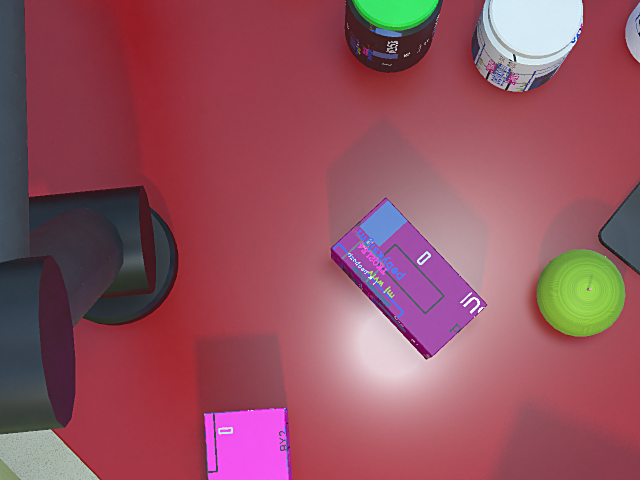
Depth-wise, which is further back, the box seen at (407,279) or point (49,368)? box seen at (407,279)
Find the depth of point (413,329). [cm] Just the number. 113
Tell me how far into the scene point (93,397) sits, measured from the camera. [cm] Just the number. 120
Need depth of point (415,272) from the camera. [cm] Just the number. 113
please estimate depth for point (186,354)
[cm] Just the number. 120
